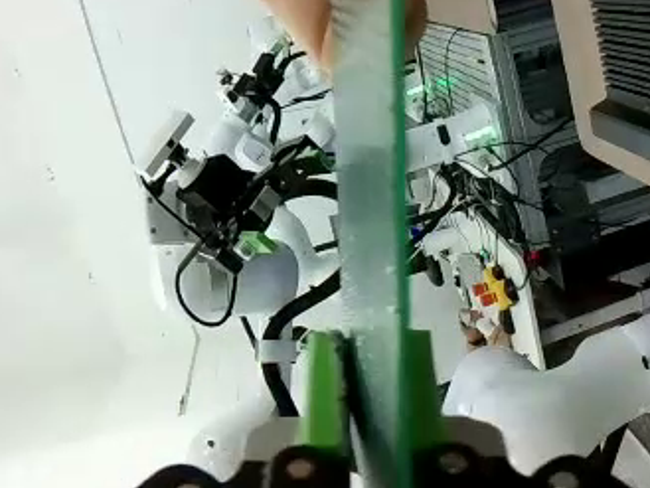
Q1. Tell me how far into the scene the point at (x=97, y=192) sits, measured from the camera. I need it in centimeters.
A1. Around 516.8 cm.

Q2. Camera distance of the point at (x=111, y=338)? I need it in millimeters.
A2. Around 5549 mm.

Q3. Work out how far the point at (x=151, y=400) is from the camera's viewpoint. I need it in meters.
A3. Around 5.000 m.

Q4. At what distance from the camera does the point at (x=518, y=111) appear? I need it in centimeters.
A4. Around 171.8 cm.

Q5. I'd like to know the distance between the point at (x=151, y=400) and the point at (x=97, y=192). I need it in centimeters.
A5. Around 159.1 cm.

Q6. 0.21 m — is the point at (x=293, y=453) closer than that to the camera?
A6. Yes.

